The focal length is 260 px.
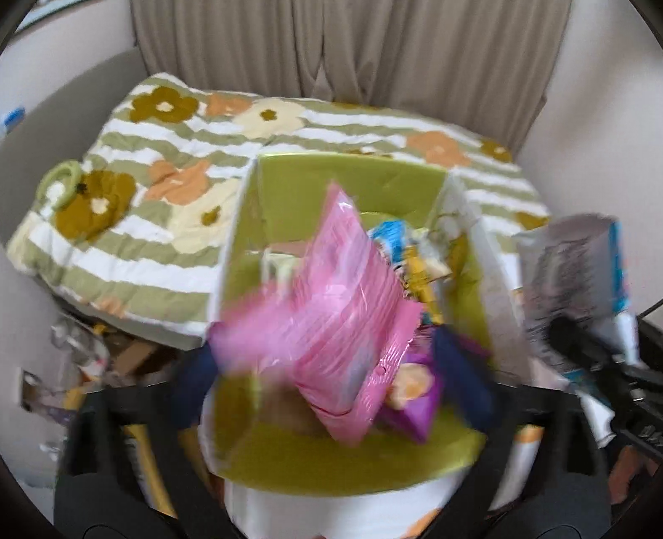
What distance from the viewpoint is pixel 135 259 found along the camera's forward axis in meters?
0.49

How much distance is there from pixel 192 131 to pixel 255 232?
783mm

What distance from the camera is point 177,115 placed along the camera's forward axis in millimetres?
728

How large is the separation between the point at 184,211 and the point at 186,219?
0.03m

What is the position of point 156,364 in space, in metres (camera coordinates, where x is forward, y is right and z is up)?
(0.664, -0.569, -0.319)

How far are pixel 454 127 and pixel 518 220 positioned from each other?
0.61 metres

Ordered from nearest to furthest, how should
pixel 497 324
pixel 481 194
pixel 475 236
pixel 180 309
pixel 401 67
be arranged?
1. pixel 497 324
2. pixel 475 236
3. pixel 180 309
4. pixel 481 194
5. pixel 401 67

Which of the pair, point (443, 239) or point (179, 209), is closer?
point (443, 239)

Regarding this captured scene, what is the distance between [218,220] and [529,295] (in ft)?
2.06

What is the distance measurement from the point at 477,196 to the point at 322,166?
72.9 cm

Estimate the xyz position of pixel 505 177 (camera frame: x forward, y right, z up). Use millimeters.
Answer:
(871, 742, 382)

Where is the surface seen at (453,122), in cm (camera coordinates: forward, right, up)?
(114.2, 67.6, 79.8)

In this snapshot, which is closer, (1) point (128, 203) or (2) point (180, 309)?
(2) point (180, 309)

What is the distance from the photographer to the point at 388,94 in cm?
105.2

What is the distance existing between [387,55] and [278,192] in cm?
111.6

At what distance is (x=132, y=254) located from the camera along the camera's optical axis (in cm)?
49.2

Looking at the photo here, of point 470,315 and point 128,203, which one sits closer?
point 470,315

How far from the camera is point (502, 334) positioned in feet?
0.67

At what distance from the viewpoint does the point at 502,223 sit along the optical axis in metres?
0.71

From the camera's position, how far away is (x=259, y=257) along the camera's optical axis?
28.6cm

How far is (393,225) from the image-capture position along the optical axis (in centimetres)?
28.0

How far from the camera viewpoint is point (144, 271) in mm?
476

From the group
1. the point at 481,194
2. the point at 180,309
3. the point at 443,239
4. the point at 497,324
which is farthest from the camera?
the point at 481,194
